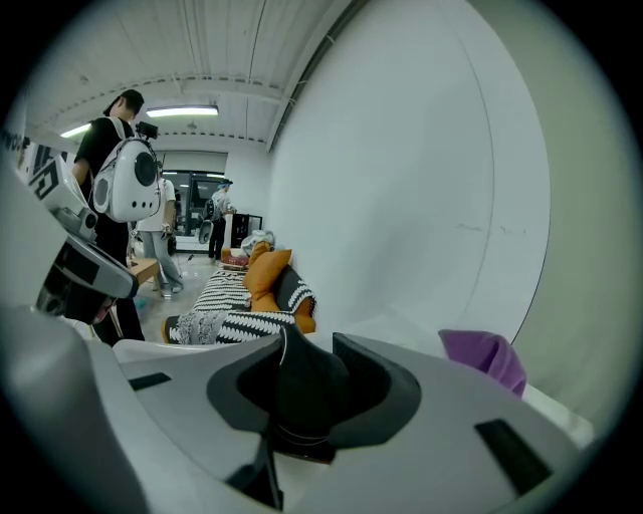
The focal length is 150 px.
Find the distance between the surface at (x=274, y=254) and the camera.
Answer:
103.7 cm
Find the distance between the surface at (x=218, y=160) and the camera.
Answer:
285.6 cm
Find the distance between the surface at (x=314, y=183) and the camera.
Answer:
76.5 cm
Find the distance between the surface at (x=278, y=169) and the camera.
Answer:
191.5 cm
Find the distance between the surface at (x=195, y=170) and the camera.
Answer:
273.4 cm
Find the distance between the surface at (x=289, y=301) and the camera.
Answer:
75.6 cm
